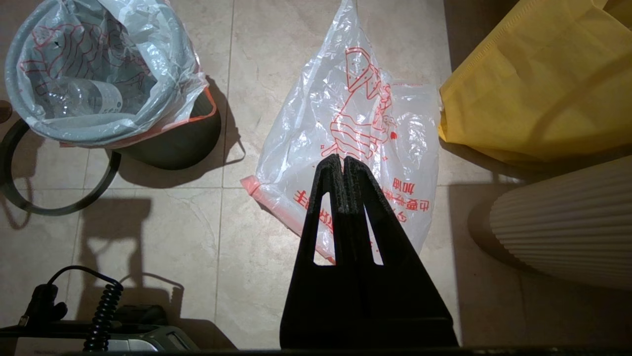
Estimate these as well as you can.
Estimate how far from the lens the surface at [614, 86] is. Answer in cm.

Looks like 38.4 centimetres.

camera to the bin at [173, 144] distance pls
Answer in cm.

It's roughly 55.4 centimetres from the lens.

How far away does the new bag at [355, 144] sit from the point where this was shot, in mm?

Approximately 624 millimetres.

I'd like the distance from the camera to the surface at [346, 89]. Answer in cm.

The surface at [346, 89] sits about 62.9 centimetres away.

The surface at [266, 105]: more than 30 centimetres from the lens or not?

Yes

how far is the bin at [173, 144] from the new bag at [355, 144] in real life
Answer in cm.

Straight line: 33.7 centimetres.

